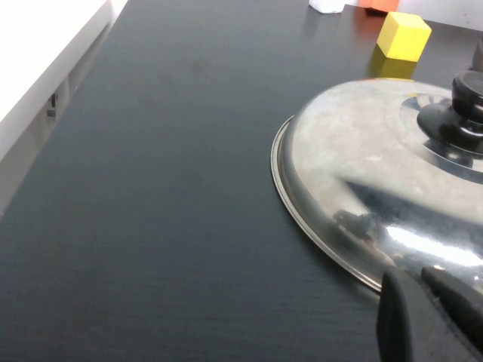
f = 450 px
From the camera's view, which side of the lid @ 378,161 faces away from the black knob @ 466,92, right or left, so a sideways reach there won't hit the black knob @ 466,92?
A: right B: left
B: left
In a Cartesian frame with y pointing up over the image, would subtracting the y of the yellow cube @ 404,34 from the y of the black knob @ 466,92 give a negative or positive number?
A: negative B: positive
A: negative
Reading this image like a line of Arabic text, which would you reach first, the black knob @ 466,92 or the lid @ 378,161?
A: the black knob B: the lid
A: the black knob
